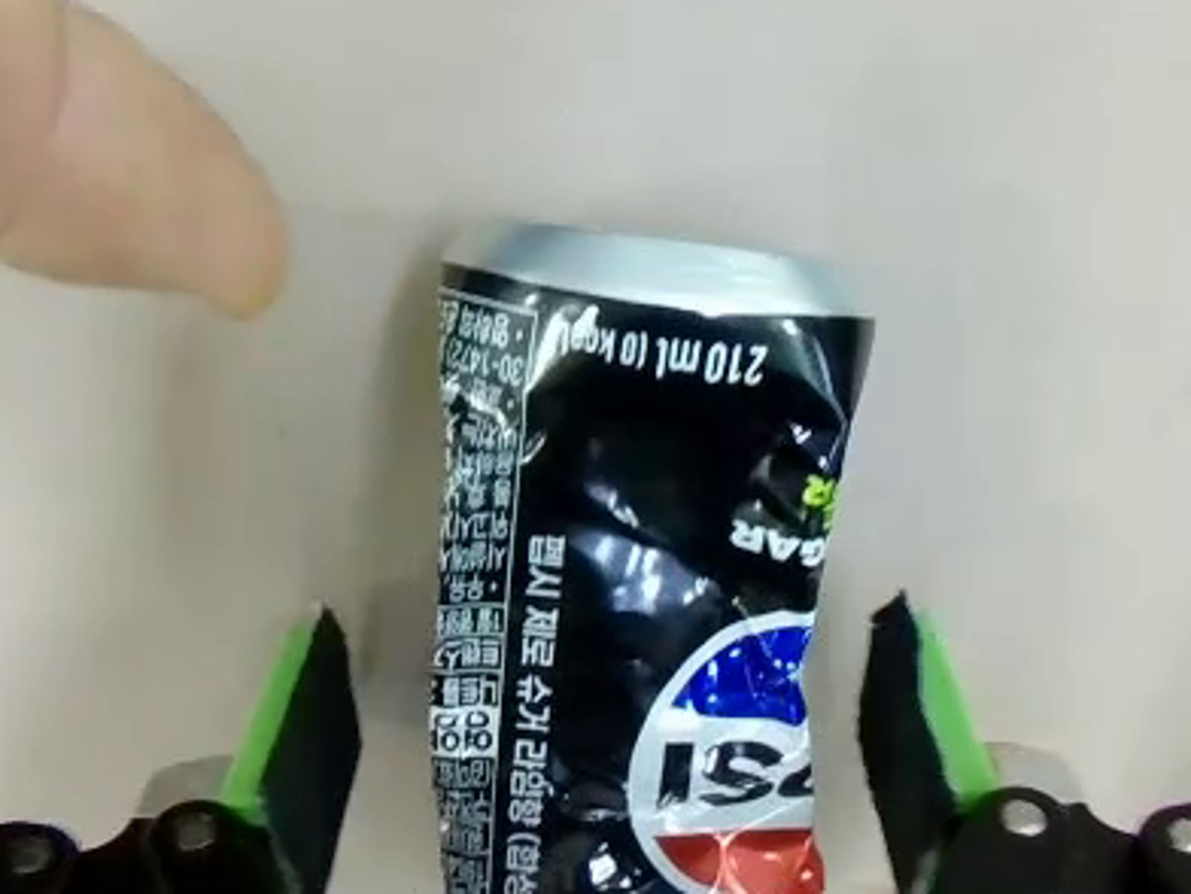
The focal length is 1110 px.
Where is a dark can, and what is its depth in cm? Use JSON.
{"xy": [645, 396], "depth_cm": 10.7}
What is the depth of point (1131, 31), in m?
0.16
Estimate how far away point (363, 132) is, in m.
0.15
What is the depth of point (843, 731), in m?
0.17
